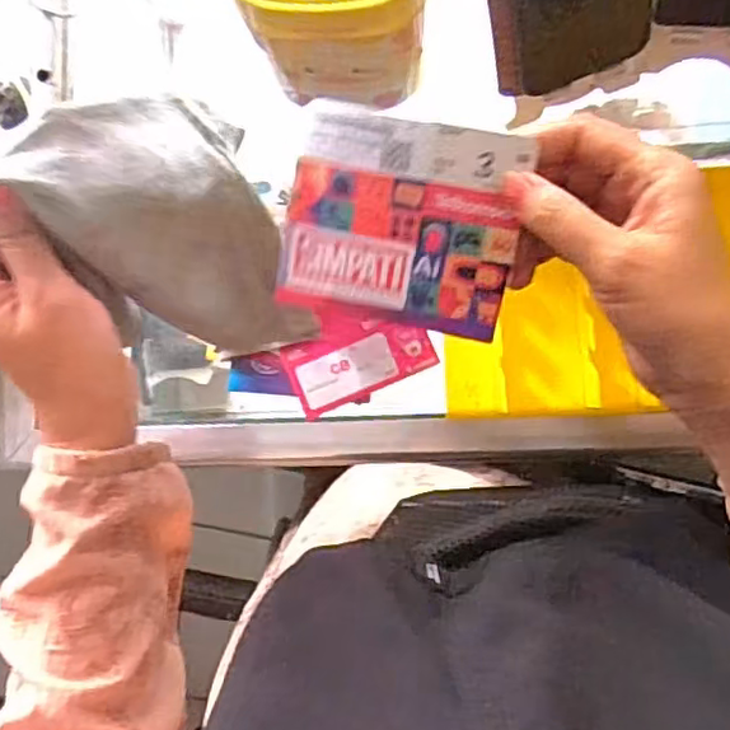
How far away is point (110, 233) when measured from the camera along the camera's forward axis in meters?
0.352

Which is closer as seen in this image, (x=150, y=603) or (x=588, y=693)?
(x=588, y=693)

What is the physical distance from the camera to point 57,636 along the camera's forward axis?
343 millimetres

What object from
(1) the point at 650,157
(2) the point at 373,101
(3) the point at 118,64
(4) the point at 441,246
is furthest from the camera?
(3) the point at 118,64

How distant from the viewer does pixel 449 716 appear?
25.7 cm

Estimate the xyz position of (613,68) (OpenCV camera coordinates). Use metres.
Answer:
(0.144, -0.172, 0.440)

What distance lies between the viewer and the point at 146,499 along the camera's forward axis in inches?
14.31

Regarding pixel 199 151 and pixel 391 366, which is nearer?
pixel 199 151

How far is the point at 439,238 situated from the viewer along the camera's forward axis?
328 mm

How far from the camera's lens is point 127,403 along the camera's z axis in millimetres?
358

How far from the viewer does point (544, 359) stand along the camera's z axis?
0.444 metres

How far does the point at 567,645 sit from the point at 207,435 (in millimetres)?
353

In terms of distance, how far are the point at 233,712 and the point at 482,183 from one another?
0.220 meters

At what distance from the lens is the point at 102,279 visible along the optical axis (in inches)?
14.66

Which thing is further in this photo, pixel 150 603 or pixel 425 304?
pixel 150 603

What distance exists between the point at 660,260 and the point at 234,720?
0.219 metres

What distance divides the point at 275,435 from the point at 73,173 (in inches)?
11.76

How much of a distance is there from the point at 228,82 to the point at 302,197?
644 mm

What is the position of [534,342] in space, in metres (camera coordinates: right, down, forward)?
(0.100, -0.013, 0.446)

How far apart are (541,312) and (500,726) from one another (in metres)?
0.255

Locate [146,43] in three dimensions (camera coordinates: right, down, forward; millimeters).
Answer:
(-241, -354, 840)

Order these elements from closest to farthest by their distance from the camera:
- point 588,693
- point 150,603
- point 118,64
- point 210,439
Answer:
1. point 588,693
2. point 150,603
3. point 210,439
4. point 118,64

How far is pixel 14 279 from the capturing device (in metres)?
0.327
